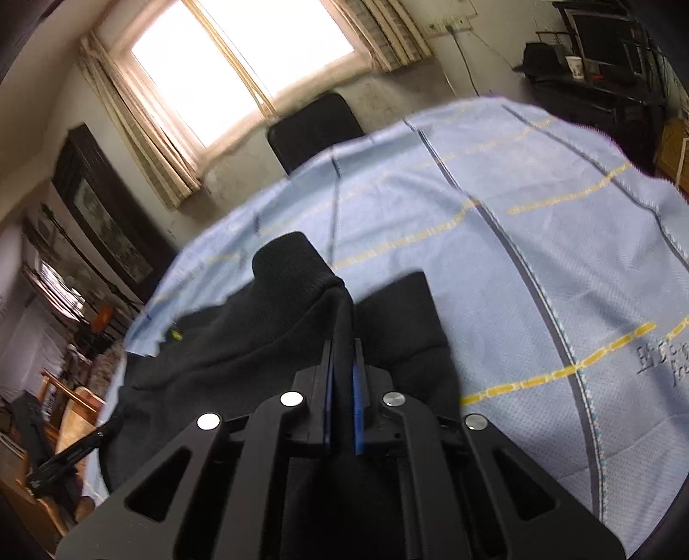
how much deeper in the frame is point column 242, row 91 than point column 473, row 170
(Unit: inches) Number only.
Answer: 29.5
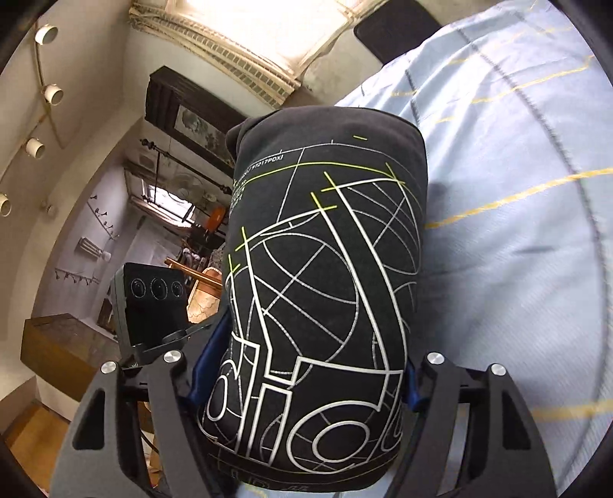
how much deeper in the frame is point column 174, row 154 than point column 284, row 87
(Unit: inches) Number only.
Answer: 35.0
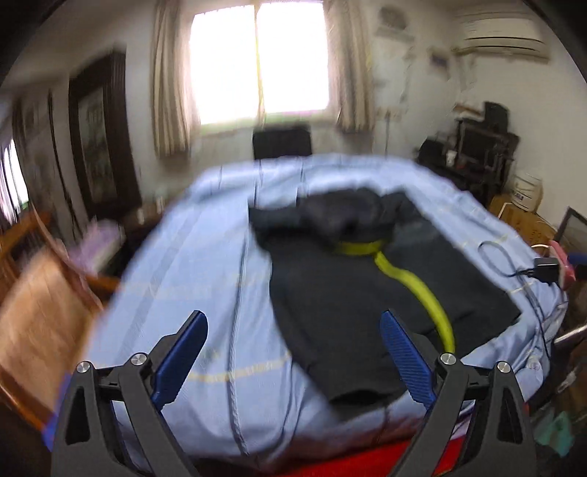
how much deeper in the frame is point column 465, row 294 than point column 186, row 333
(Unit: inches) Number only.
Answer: 7.2
